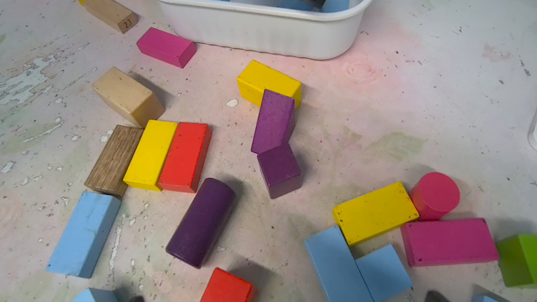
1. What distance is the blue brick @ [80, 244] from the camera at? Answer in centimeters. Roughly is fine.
roughly 23 cm
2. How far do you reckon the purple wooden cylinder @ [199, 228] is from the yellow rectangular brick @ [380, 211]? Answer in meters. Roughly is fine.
roughly 0.14 m
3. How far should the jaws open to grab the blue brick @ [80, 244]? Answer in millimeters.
roughly 33 mm
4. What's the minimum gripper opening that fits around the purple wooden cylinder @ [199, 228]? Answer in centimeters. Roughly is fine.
roughly 3 cm
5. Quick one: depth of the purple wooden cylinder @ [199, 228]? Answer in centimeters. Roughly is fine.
roughly 21 cm
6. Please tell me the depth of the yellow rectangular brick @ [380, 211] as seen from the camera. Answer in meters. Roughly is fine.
roughly 0.23 m
